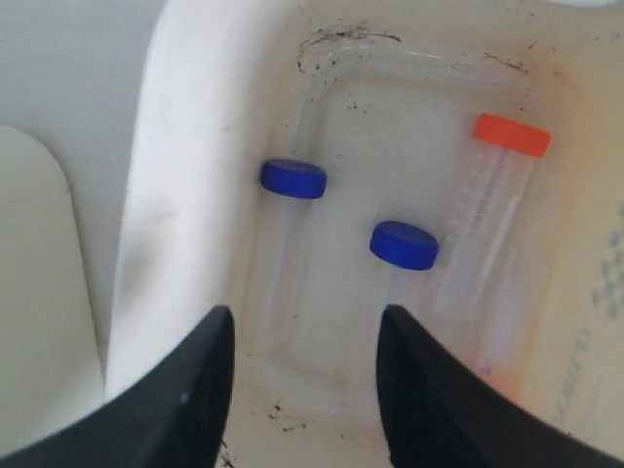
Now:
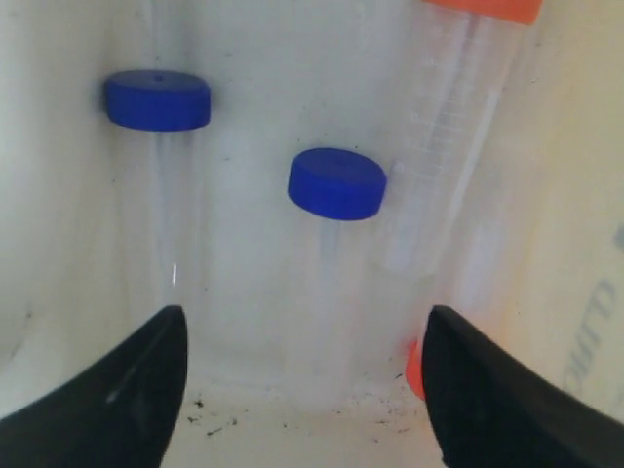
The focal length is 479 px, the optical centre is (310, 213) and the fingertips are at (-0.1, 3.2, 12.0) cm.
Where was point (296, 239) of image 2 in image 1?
[369, 283]
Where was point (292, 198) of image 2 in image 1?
[372, 250]
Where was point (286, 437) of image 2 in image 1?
[342, 445]
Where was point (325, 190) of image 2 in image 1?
[397, 245]
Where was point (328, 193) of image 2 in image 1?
[399, 247]
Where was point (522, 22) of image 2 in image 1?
[535, 155]
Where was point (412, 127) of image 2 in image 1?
[459, 213]
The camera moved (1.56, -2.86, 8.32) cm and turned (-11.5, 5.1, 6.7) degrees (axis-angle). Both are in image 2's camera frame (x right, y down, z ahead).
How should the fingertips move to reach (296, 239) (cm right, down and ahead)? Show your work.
Match in image 1: (369, 283)
Lens distortion: small
Corrected for the turn = (369, 283) rotated by (11.5, -5.1, -6.7) degrees = (328, 182)
Parallax in y = 182 - 239 = -57 px
Pixels from centre = 182 - 213 = -31 px
Depth = (focal length · move down - pixels from centre · move ahead) / parallax = (479 · (-2.86) - (-31) · 8.32) / (-57) = (-1369.94 - (-257.92)) / (-57) = -1112.02 / (-57) = 19.5 cm
Right of the camera = (x - centre x) · depth / focal length = (296 - 310) · 19.5 / 479 = -0.6 cm
Down from the camera = (y - centre y) · depth / focal length = (239 - 213) · 19.5 / 479 = 1.1 cm
Offset = (right, down, depth) - fingertips = (-0.6, 1.1, 19.5) - (-0.1, 3.2, 12.0) = (-0.5, -2.1, 7.5) cm
Between the fingers? no
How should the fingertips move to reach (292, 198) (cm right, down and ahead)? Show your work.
Match in image 1: (372, 250)
Lens distortion: small
Corrected for the turn = (372, 250) rotated by (11.5, -5.1, -6.7) degrees = (327, 149)
Parallax in y = 149 - 198 = -49 px
Pixels from centre = 149 - 213 = -64 px
Depth = (focal length · move down - pixels from centre · move ahead) / parallax = (479 · (-2.86) - (-64) · 8.32) / (-49) = (-1369.94 - (-532.48)) / (-49) = -837.46 / (-49) = 17.1 cm
Right of the camera = (x - centre x) · depth / focal length = (292 - 310) · 17.1 / 479 = -0.6 cm
Down from the camera = (y - centre y) · depth / focal length = (198 - 213) · 17.1 / 479 = -0.5 cm
Offset = (right, down, depth) - fingertips = (-0.6, -0.5, 17.1) - (-0.1, 3.2, 12.0) = (-0.5, -3.7, 5.1) cm
Between the fingers? no
